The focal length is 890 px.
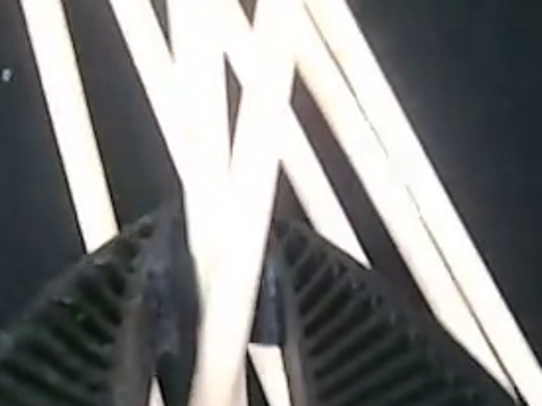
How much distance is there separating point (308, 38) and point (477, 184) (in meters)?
0.040

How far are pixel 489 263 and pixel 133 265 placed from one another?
7.1 centimetres

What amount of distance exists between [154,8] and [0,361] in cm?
6.4

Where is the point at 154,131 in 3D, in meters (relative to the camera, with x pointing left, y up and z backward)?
(0.019, 0.012, -0.148)

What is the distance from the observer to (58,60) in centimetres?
14.2

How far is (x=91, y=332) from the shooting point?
10.8 centimetres

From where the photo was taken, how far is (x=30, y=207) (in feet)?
0.498

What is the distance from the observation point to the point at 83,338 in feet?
0.347

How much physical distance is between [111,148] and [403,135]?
0.161 feet

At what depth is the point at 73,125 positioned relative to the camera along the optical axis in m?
0.146

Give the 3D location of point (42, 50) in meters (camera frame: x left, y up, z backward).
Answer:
(0.036, 0.024, -0.142)

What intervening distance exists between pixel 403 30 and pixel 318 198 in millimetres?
32

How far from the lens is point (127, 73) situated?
144mm

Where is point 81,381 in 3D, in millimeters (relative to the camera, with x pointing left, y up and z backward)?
(20, -19, -100)

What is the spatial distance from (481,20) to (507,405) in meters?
0.072

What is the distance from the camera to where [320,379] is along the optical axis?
10.3cm

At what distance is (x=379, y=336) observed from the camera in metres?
0.107

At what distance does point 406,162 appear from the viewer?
15.2 cm
